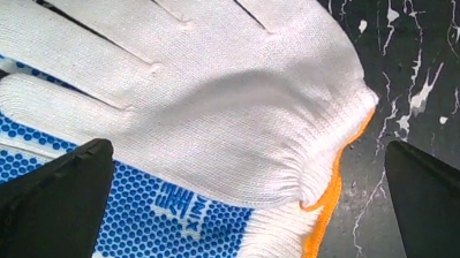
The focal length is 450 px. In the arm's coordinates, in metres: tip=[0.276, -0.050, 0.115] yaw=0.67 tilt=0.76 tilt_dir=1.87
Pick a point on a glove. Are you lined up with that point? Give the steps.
Glove: pixel (221, 83)
Spot straight below the gripper: (195, 104)
Gap right in the picture ≈ 0.016 m
Gap up in the picture ≈ 0.009 m
Picture right, in the arm's axes = (cos(yaw), sin(yaw)) = (cos(0.67), sin(0.67)) = (0.784, 0.621)
Picture up, in the arm's axes = (-sin(yaw), cos(yaw)) = (-0.621, 0.784)
Move = gap right × picture right + gap up × picture up = 0.016 × (0.784, 0.621) + 0.009 × (-0.621, 0.784) = (0.007, 0.017) m
Target = tip + move = (0.276, -0.050) + (0.007, 0.017) = (0.283, -0.033) m
Length of the move = √(0.007² + 0.017²) = 0.018 m
Lined up (within 0.02 m)? 0.018 < 0.02, so yes
